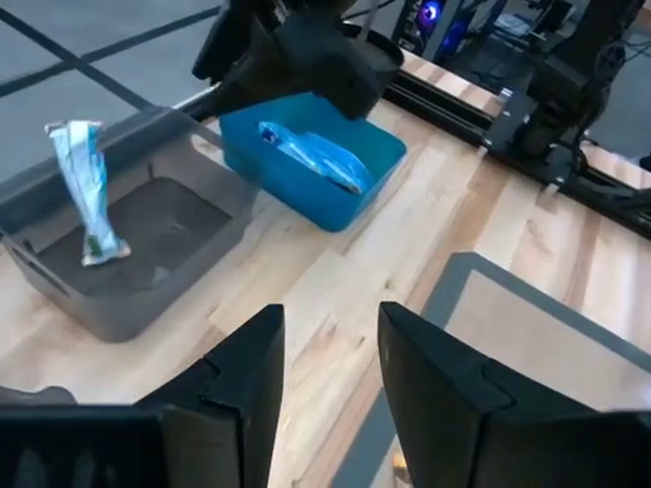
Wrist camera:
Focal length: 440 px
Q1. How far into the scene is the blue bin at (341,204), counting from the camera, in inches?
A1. 17.6

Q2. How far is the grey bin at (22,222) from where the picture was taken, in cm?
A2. 33.4

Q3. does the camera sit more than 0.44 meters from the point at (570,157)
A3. yes

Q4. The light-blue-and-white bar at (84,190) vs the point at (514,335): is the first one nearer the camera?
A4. yes

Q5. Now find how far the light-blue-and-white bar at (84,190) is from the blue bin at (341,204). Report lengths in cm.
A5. 23.5

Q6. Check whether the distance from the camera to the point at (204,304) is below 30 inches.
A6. yes

